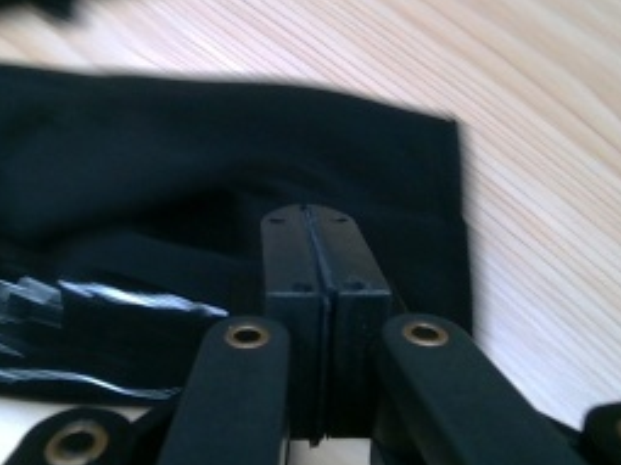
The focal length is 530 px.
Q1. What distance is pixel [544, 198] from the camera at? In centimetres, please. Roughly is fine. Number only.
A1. 16

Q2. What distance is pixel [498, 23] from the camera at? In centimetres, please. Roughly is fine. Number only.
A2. 19

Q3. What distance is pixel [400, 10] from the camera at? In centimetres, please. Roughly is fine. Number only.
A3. 19

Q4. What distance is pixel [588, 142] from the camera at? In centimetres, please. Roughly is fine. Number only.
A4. 17

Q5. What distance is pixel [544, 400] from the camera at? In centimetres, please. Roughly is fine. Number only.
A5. 14

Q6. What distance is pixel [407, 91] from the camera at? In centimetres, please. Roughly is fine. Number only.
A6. 17

